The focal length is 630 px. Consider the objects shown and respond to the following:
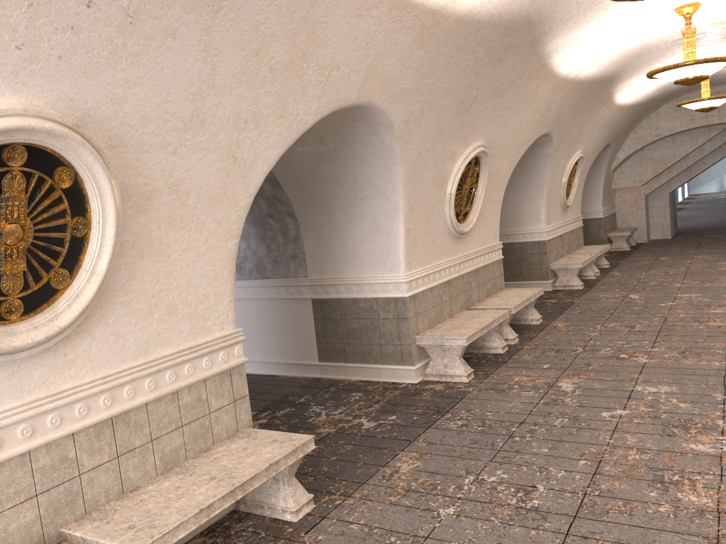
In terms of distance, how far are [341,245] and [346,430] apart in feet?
7.54

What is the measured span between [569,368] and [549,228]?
18.9ft

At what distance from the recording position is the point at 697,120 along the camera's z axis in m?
16.1

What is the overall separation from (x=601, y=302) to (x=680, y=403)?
16.7ft

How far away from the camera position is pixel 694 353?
22.9 feet

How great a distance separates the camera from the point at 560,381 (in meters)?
6.50

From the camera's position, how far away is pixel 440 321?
7657mm

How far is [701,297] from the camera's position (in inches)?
390

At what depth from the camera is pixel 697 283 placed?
1116cm

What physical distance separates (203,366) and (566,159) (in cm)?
1002

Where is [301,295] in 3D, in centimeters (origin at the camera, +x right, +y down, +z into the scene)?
(-75, 29, 764)

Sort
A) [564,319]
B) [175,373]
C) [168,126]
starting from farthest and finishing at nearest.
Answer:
[564,319], [175,373], [168,126]

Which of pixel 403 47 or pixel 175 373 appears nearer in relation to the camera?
pixel 175 373

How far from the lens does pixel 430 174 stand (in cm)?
705

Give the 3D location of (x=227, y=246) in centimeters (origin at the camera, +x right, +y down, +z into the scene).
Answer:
(-95, -18, 442)

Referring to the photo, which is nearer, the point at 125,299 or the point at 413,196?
the point at 125,299

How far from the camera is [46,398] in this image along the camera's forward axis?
3.30 m

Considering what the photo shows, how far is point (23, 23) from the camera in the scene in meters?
2.66

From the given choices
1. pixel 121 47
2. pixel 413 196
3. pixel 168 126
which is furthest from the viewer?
pixel 413 196

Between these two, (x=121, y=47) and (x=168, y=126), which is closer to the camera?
(x=121, y=47)

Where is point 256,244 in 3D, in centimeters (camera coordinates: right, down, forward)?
(-133, -34, 786)

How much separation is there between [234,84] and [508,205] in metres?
9.14

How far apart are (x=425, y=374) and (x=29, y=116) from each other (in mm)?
5106
